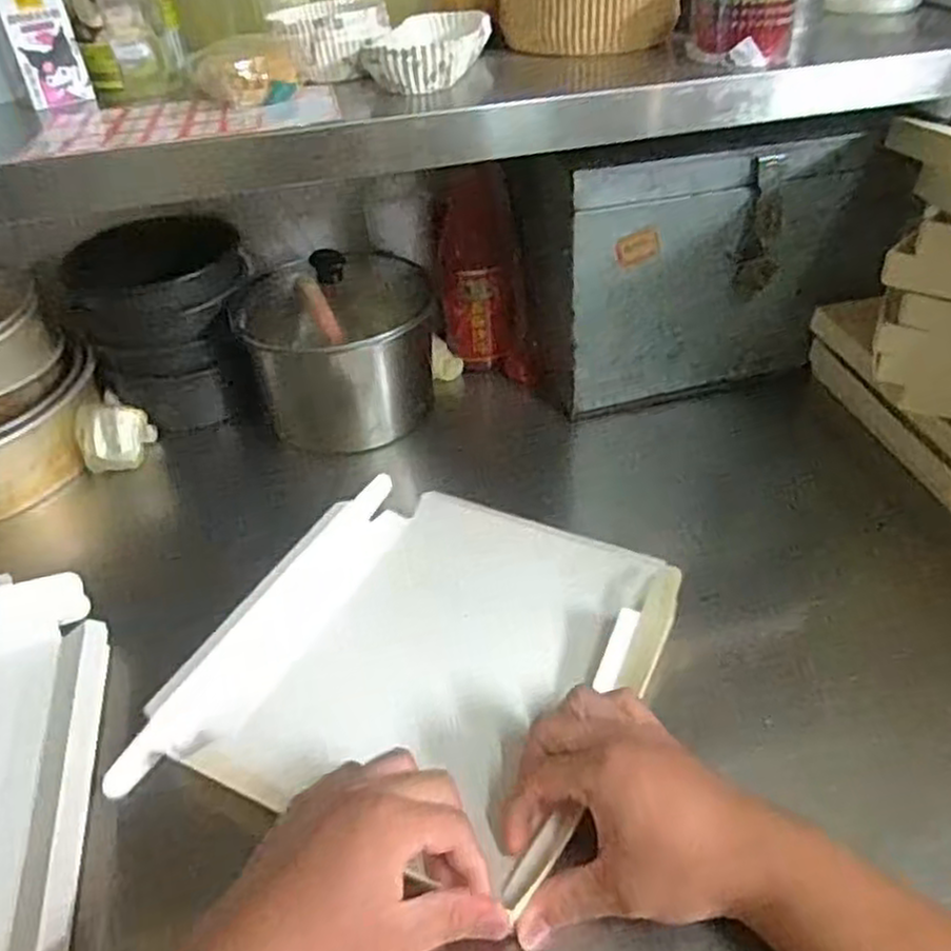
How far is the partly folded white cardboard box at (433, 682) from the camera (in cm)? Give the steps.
Opposite edges: (153, 696), (579, 823)
Real size ≈ 31.1 cm
Size in the image = sqrt((579 - 153)^2 + (823 - 696)^2) = 445 px
Focal length ≈ 790 px
Depth = focal length * real size / size in the image = 790 * 31.1 / 445 = 55.2 cm
